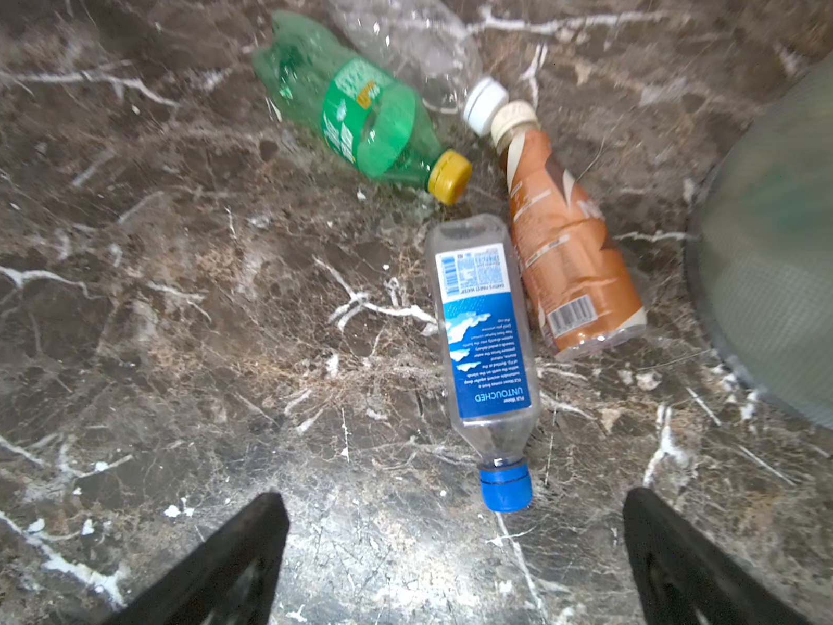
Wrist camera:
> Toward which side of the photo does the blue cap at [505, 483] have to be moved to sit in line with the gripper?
left
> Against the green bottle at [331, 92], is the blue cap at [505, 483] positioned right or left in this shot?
right
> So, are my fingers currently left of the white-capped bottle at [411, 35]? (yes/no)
no
